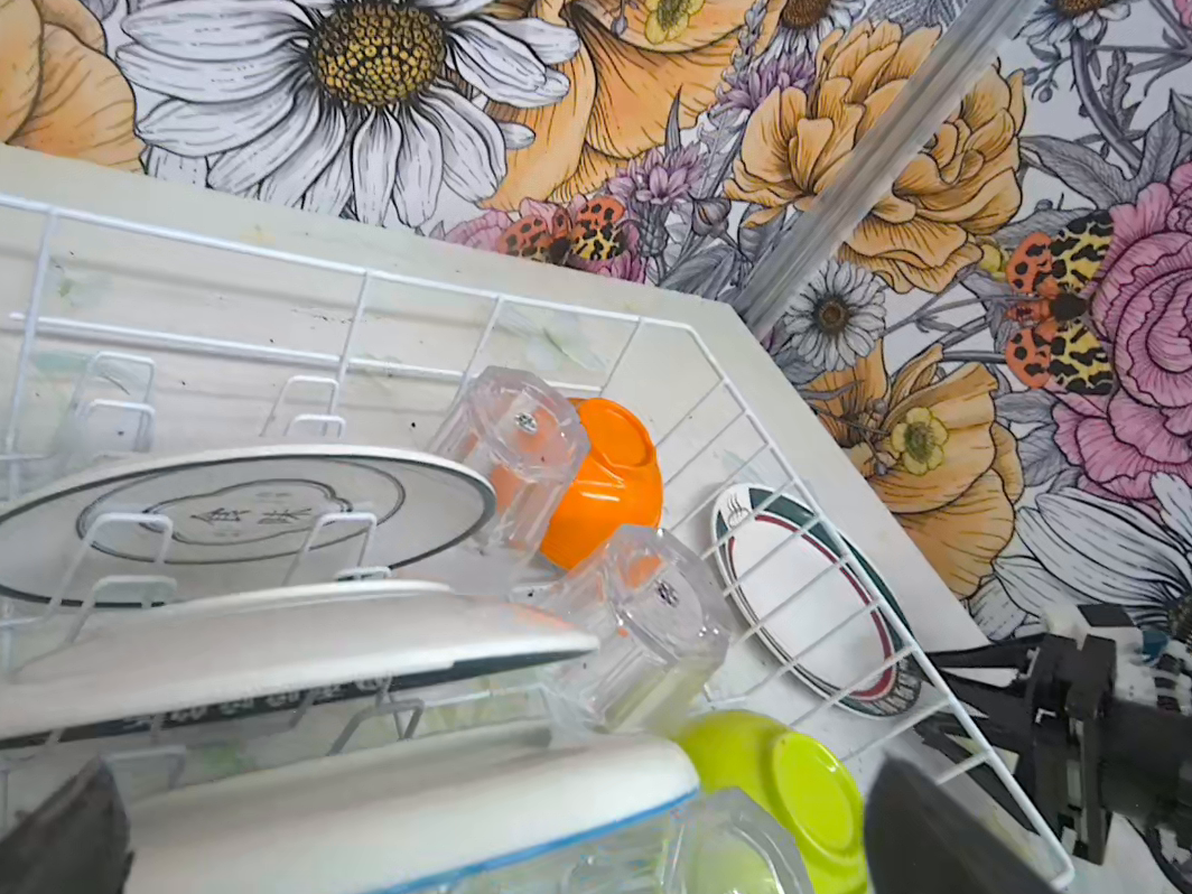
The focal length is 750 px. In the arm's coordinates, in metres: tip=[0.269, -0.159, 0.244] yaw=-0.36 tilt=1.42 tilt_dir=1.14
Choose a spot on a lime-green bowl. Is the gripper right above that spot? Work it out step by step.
Lime-green bowl: at (746, 750)
Going straight down, the gripper lands: below the image
Offset right in the image ≈ 0.202 m
Offset up in the image ≈ 0.133 m
Image right, in the arm's axes = (cos(yaw), sin(yaw)) = (cos(-0.36), sin(-0.36)) = (0.936, -0.352)
Image up, in the arm's axes = (-sin(yaw), cos(yaw)) = (0.352, 0.936)
Move = offset right × image right + offset up × image up = 0.202 × (0.936, -0.352) + 0.133 × (0.352, 0.936) = (0.236, 0.053) m
New position = tip + move = (0.269, -0.159) + (0.236, 0.053) = (0.505, -0.106) m
Length of the move = √(0.236² + 0.053²) = 0.242 m
Lined up (within 0.02 m)? 0.242 ≥ 0.02, so no
